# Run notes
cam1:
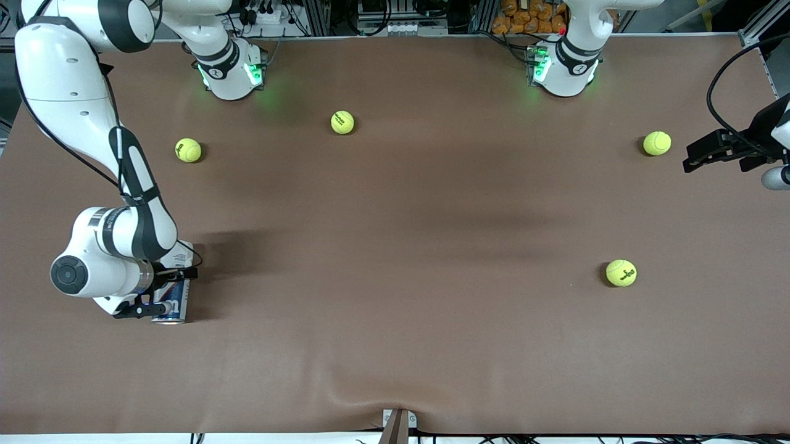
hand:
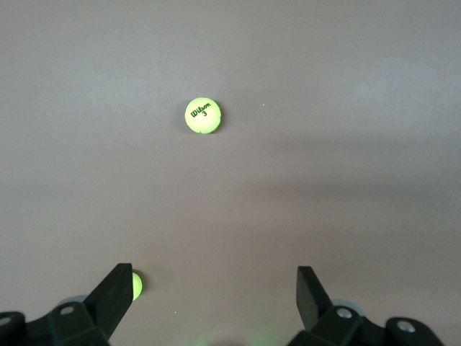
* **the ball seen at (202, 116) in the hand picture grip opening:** 2.7 inches
